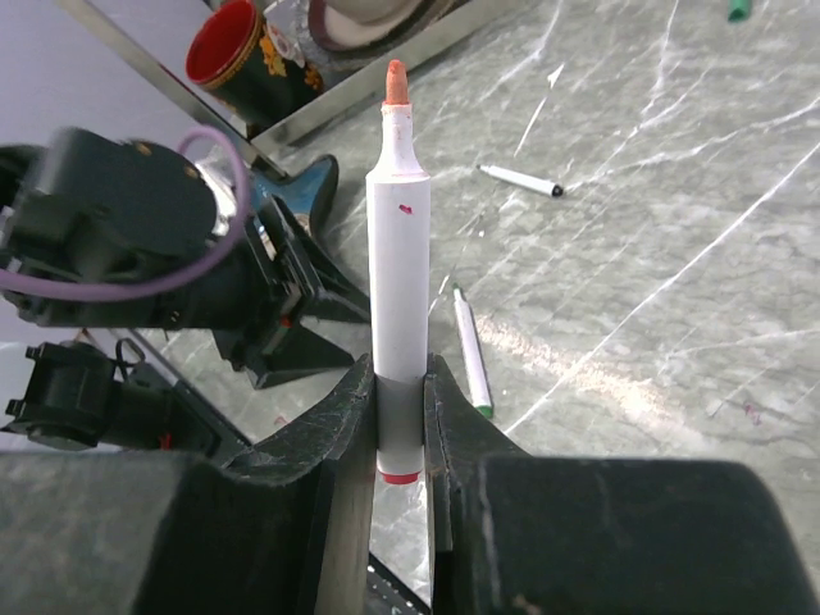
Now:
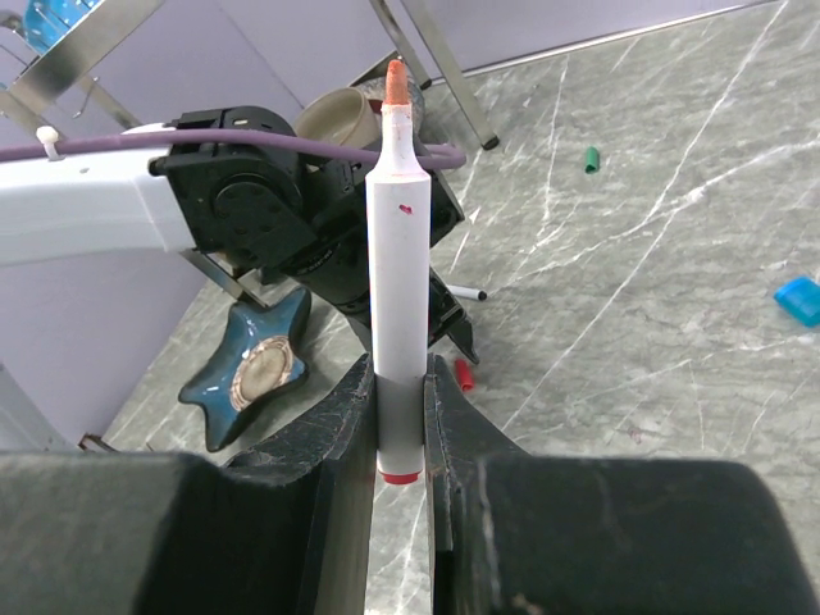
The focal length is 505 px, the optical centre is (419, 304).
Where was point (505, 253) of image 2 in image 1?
[593, 133]
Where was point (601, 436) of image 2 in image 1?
[703, 405]
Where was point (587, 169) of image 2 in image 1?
[731, 16]
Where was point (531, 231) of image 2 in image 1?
[633, 105]
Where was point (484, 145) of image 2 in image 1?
out of view
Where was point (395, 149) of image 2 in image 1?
moved
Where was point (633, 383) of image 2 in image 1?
[760, 341]
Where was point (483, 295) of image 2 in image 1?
[558, 190]
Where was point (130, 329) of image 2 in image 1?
hidden
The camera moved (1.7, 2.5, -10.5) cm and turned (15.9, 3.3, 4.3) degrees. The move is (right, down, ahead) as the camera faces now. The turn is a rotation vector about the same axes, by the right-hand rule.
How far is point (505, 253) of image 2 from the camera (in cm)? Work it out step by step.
Same point in image 1: (593, 133)
Lens distortion: small
Corrected for the turn = (593, 133) rotated by (-15.9, -3.3, -4.3) degrees = (545, 270)
Parallax in x = 545 - 505 = 40 px
Pixels from centre = 545 - 419 = 126 px
Depth = (focal length × move right - pixels from centre × move ahead) / parallax = (505 × 1.7 - 126 × (-10.5)) / 40 = (858.5 - (-1323)) / 40 = 2181.5 / 40 = 54.5 cm
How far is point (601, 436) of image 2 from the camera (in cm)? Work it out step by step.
Same point in image 1: (703, 405)
Lens distortion: small
Corrected for the turn = (703, 405) rotated by (-15.9, -3.3, -4.3) degrees = (703, 534)
Parallax in x = 703 - 601 = 102 px
Pixels from centre = 703 - 419 = 284 px
Depth = (focal length × move right - pixels from centre × move ahead) / parallax = (505 × 1.7 - 284 × (-10.5)) / 102 = (858.5 - (-2982)) / 102 = 3840.5 / 102 = 37.7 cm
